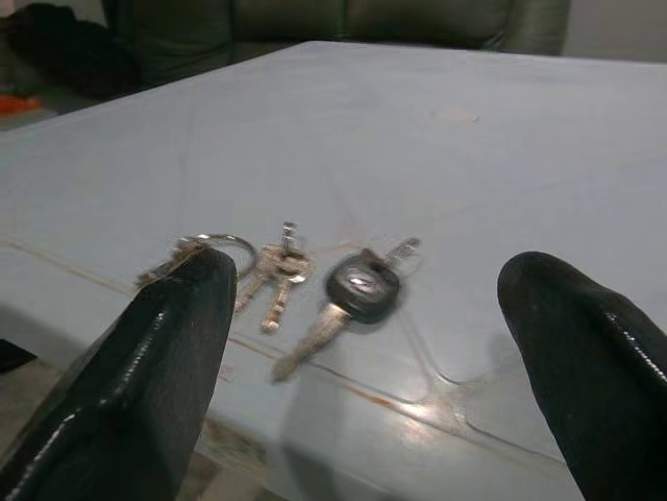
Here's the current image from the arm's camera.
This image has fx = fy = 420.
- the black-headed key @ (355, 286) distance from point (19, 314): 6.6 inches
- farther from camera (the black-headed key @ (355, 286) vs point (503, 57)): point (503, 57)
- farther from lens, point (443, 209) or point (423, 421): point (443, 209)
- point (460, 440) distance to camera: 5.8 inches
- depth to point (19, 314): 8.1 inches
- measured depth of point (542, 257): 3.7 inches
